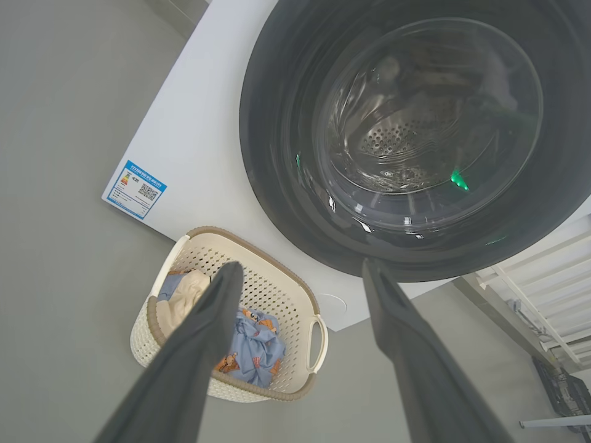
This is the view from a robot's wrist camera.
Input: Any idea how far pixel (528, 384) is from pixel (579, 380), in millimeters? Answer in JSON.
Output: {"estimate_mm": 592}
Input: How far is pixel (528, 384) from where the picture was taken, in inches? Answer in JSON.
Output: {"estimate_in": 61.6}
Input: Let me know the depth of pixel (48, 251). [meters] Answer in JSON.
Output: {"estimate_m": 0.449}
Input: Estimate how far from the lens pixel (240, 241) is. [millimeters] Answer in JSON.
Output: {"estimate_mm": 539}
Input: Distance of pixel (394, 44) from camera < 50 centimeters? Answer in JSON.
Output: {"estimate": true}
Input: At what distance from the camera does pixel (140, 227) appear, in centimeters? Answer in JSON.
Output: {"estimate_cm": 57.1}
